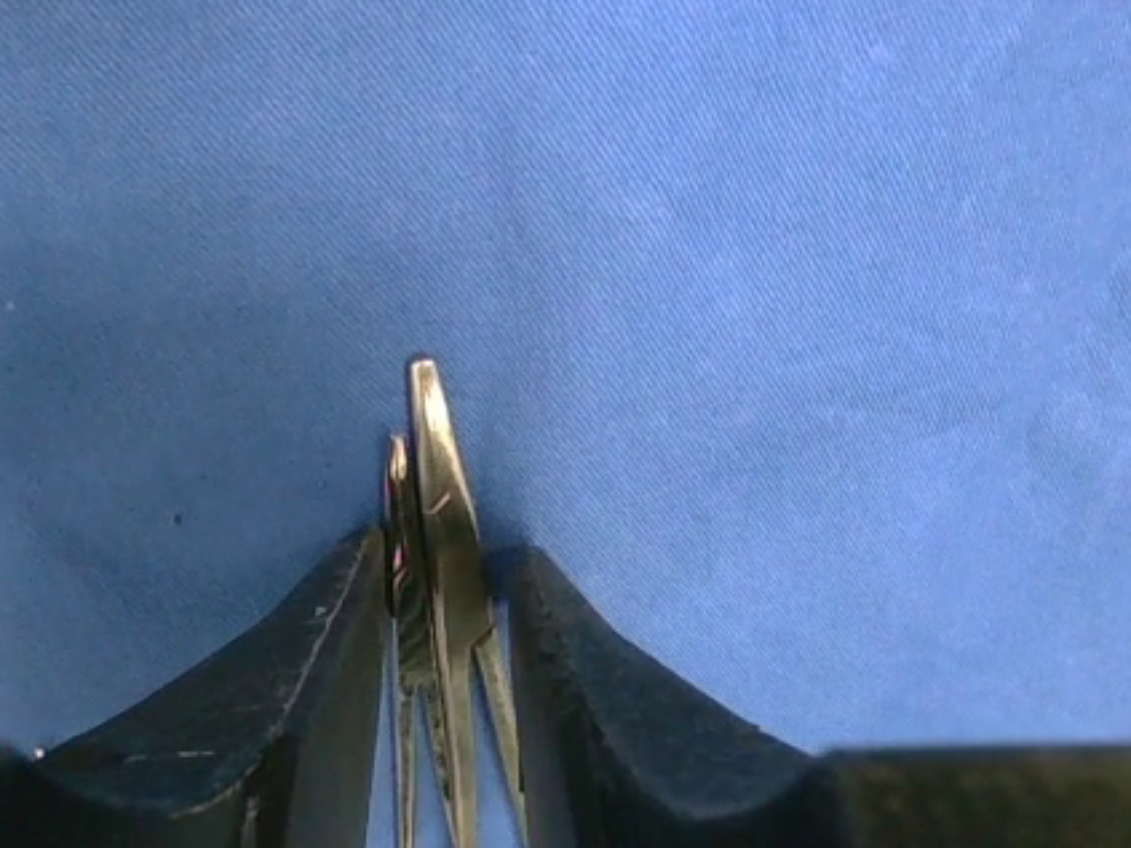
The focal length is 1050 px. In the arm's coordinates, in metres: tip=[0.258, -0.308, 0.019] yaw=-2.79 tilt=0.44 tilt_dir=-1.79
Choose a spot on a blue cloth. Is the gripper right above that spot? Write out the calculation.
Blue cloth: pixel (830, 164)
Going straight down, the gripper lands at: (443, 565)
Gap right in the image ≈ 0.049 m
Gap up in the image ≈ 0.055 m
Image right, in the arm's axes = (cos(yaw), sin(yaw)) = (cos(-2.79), sin(-2.79)) = (-0.939, -0.344)
Image up, in the arm's axes = (-sin(yaw), cos(yaw)) = (0.344, -0.939)
Move = gap right × image right + gap up × image up = 0.049 × (-0.939, -0.344) + 0.055 × (0.344, -0.939) = (-0.027, -0.069) m
Goal = tip + move = (0.258, -0.308) + (-0.027, -0.069) = (0.231, -0.377) m
Length of the move = √((-0.027)² + (-0.069)²) = 0.074 m
Lined up (within 0.02 m)? 0.074 ≥ 0.02, so no
